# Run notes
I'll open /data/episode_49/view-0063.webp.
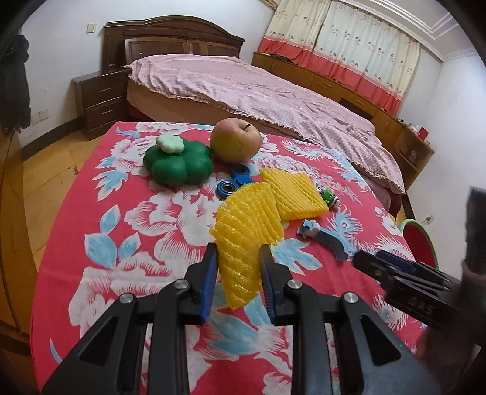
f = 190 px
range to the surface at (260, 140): 261 millimetres
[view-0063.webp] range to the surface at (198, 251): 171 millimetres
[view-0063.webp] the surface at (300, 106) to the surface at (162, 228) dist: 1131 millimetres
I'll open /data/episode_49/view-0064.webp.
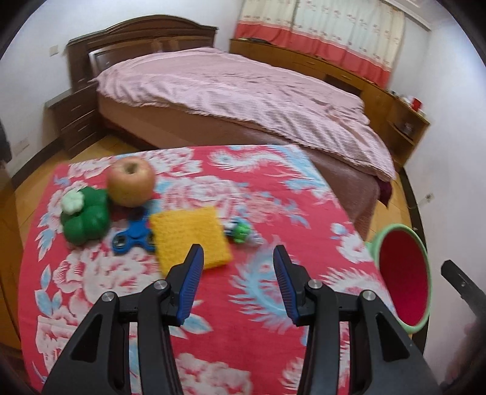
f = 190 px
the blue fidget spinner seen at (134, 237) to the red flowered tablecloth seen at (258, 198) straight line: 186 millimetres
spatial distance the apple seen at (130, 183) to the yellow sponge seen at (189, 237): 97 millimetres
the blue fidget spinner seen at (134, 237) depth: 197 millimetres
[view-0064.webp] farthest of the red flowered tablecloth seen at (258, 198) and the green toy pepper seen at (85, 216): the red flowered tablecloth
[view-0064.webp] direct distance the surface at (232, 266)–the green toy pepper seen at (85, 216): 202 millimetres
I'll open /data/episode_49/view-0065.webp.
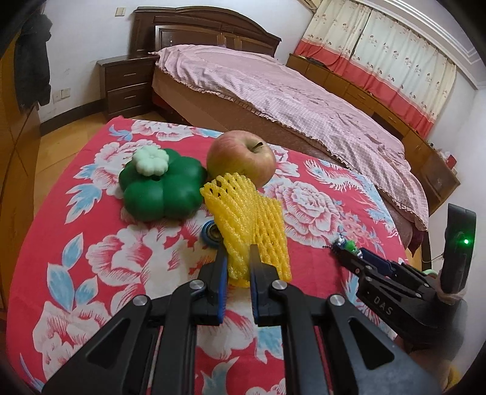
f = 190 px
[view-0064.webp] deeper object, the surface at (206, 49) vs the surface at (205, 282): the surface at (206, 49)
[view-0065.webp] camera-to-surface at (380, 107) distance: 1937 millimetres
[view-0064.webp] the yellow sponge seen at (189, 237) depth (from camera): 202 millimetres
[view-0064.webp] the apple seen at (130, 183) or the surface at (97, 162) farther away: the surface at (97, 162)
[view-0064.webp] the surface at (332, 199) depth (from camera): 312 millimetres
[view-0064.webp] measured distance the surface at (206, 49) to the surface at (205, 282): 2475 millimetres
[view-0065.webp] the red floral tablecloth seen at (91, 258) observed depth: 121 millimetres
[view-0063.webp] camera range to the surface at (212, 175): 253 millimetres
